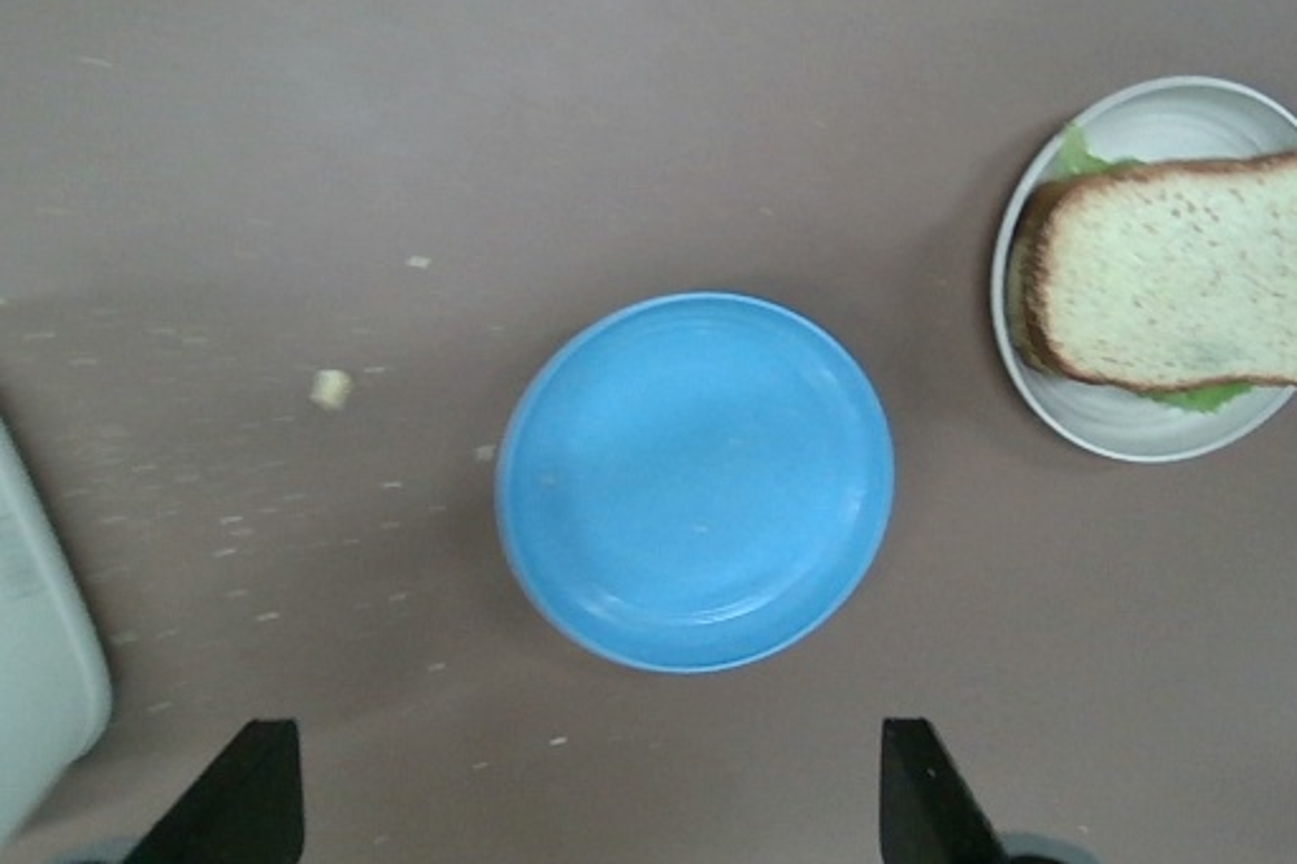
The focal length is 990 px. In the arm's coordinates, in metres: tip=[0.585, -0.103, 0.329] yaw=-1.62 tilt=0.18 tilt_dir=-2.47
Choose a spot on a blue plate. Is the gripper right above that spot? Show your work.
Blue plate: at (695, 472)
Spot straight below the gripper: (554, 353)
Error right in the image ≈ 0.071 m
Error up in the image ≈ -0.070 m
Image right, in the arm's axes = (cos(yaw), sin(yaw)) = (cos(-1.62), sin(-1.62)) = (-0.049, -0.999)
Image up, in the arm's axes = (-sin(yaw), cos(yaw)) = (0.999, -0.049)
Move = error right * image right + error up * image up = 0.071 * (-0.049, -0.999) + (-0.070) * (0.999, -0.049) = (-0.073, -0.067) m
Target = tip + move = (0.585, -0.103) + (-0.073, -0.067) = (0.512, -0.170) m
Distance to move = sqrt((-0.073)^2 + (-0.067)^2) = 0.099 m
Lined up (within 0.02 m)? 0.099 >= 0.02, so no
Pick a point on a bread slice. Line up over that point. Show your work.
Bread slice: at (1164, 274)
Spot straight below the gripper: (554, 353)
Error right in the image ≈ 0.293 m
Error up in the image ≈ 0.032 m
Image right, in the arm's axes = (cos(yaw), sin(yaw)) = (cos(-1.62), sin(-1.62)) = (-0.049, -0.999)
Image up, in the arm's axes = (-sin(yaw), cos(yaw)) = (0.999, -0.049)
Move = error right * image right + error up * image up = 0.293 * (-0.049, -0.999) + 0.032 * (0.999, -0.049) = (0.018, -0.294) m
Target = tip + move = (0.585, -0.103) + (0.018, -0.294) = (0.603, -0.397) m
Distance to move = sqrt(0.018^2 + (-0.294)^2) = 0.295 m
Already lined up (within 0.02 m)? 0.295 >= 0.02, so no
